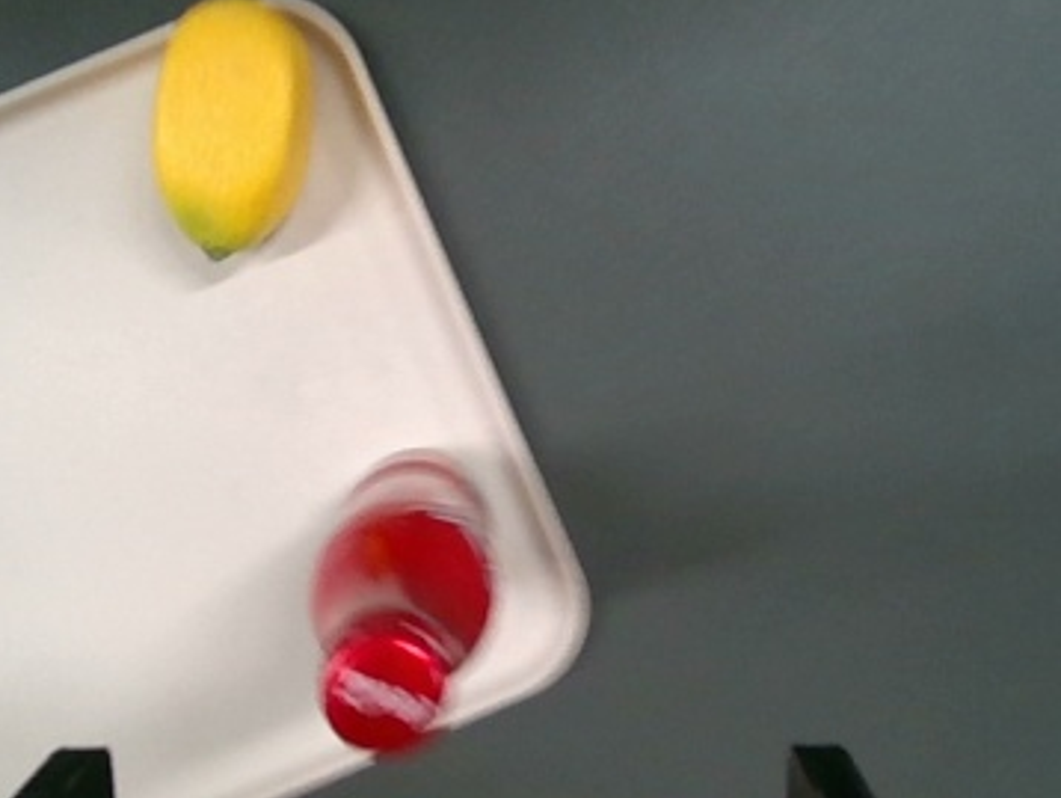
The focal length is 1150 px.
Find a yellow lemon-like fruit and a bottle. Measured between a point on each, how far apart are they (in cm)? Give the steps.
Yellow lemon-like fruit: pixel (238, 69), depth ≈ 35.0 cm
Bottle: pixel (401, 579), depth ≈ 28.5 cm
Gap across the image ≈ 15.5 cm
Depth gap = 35.0 − 28.5 = 6.5 cm
Total distance = √(gap across the image² + depth gap²) = √(15.5² + 6.5²) = 16.8 cm
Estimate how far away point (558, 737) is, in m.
0.412
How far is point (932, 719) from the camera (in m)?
0.418
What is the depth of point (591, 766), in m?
0.413
